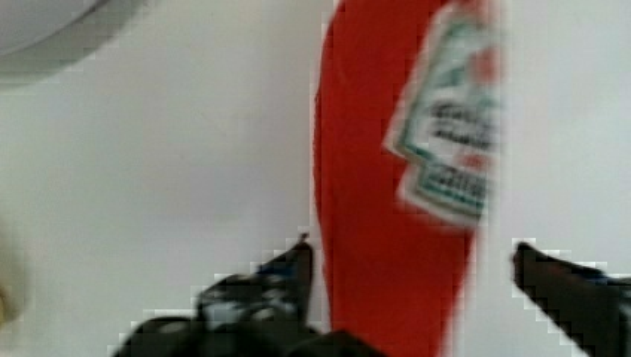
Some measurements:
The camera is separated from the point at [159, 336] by 9.5 cm.
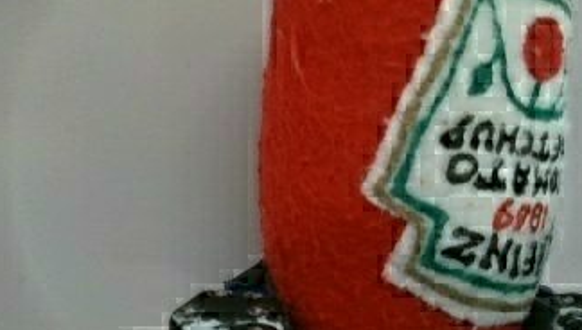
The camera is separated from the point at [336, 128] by 10.4 cm.
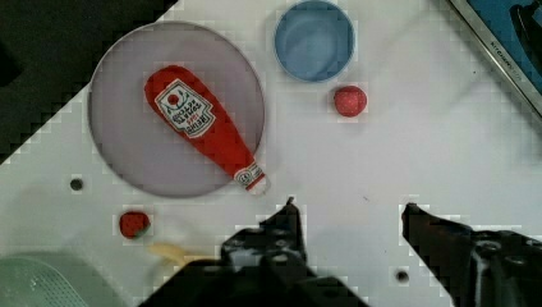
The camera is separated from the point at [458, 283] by 13.6 cm.
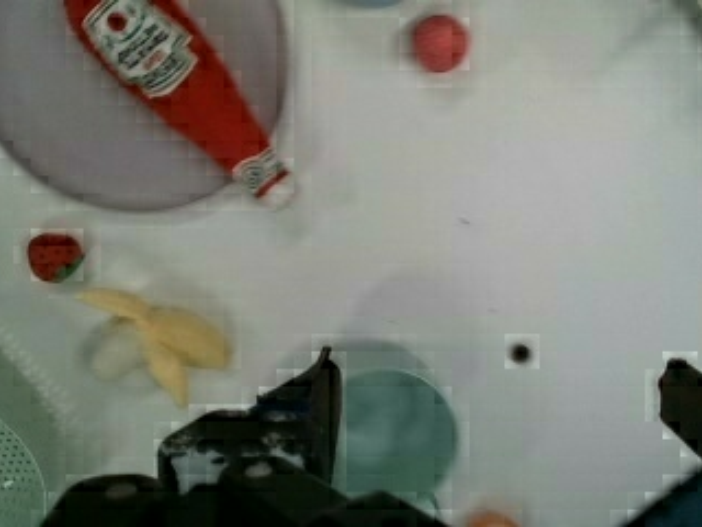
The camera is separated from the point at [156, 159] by 52.3 cm.
